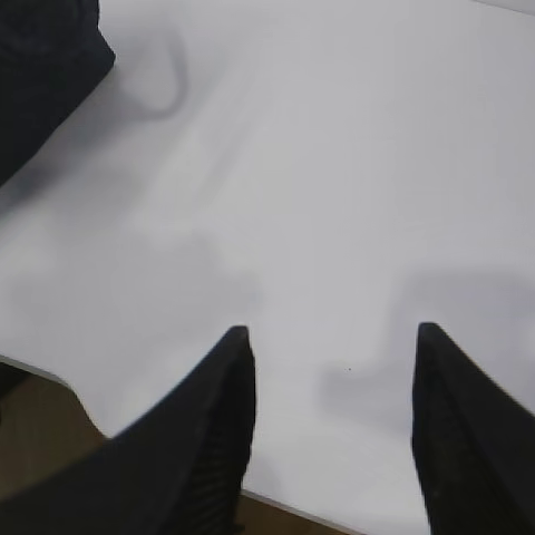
- Question for the scene: gripper goes 0.19 m ahead in its facing direction — is the bag at (28, 78) still beyond it?
- yes
- Is the bag at (28, 78) on the left or right of the gripper as seen in the photo?
- left
- What vertical correction in the tool frame aligns the tool tip with the bag at (28, 78)?
- up by 0.019 m
